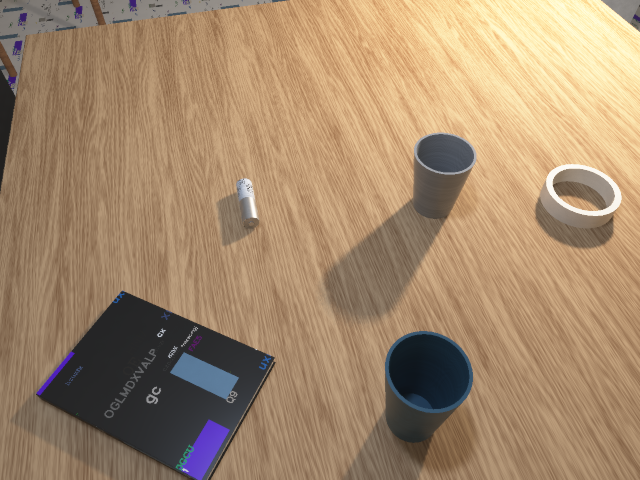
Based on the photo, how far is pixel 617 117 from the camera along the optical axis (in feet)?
2.591

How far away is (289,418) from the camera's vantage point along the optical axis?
504 millimetres

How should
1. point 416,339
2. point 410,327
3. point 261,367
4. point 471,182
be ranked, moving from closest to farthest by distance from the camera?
point 416,339, point 261,367, point 410,327, point 471,182

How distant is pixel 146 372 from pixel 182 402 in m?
0.052

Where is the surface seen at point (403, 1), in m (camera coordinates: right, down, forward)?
(0.163, -0.466, 1.014)

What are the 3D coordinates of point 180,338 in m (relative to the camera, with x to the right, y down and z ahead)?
(-0.146, 0.103, 0.544)

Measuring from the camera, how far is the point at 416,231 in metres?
0.650

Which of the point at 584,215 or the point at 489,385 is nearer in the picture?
the point at 489,385

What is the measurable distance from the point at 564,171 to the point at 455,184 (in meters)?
0.187

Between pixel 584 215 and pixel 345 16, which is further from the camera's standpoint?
pixel 345 16

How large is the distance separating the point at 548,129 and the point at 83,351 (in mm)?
690

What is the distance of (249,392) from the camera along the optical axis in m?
0.507

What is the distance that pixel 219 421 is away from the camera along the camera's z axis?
490 millimetres

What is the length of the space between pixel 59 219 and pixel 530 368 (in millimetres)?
588

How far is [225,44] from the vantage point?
0.920 metres

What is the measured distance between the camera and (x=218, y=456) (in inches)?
18.50

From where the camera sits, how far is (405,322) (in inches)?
22.43
